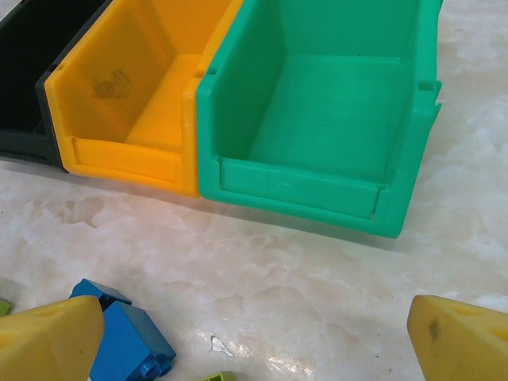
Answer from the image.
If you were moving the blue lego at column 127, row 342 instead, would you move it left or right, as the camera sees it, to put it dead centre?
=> Right.
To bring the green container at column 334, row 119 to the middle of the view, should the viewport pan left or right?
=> Right.
